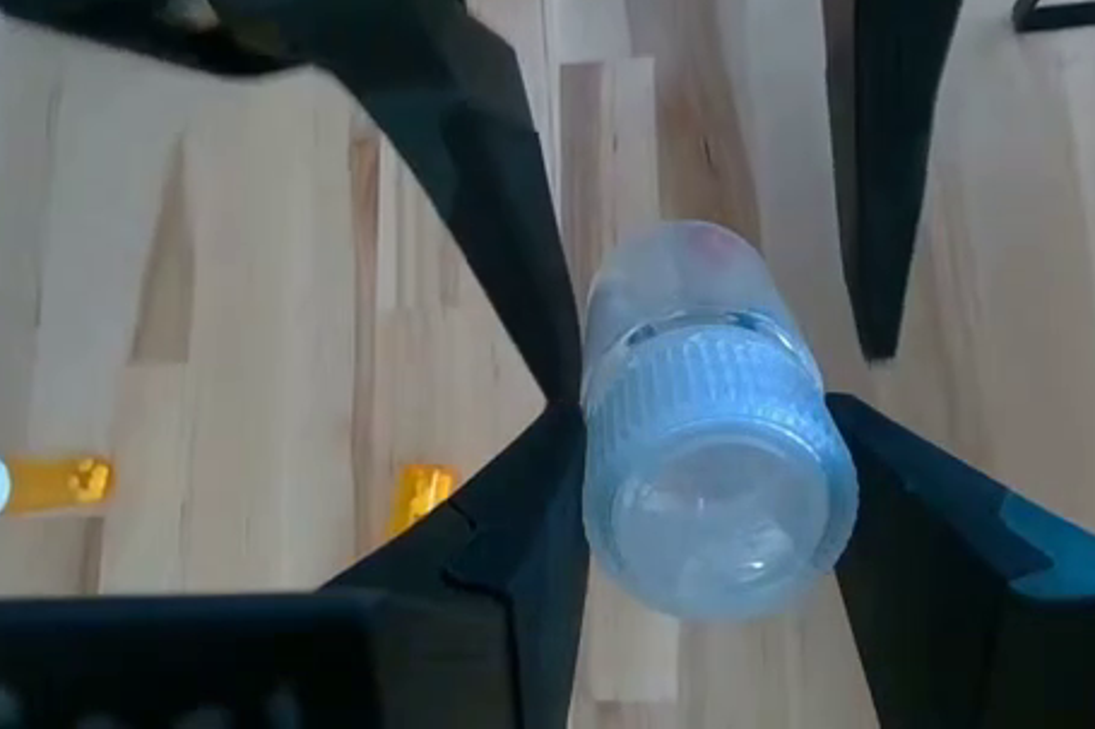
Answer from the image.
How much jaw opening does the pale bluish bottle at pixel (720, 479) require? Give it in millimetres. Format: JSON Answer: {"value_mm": 28}
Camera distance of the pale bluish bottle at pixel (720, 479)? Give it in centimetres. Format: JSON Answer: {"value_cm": 8.6}
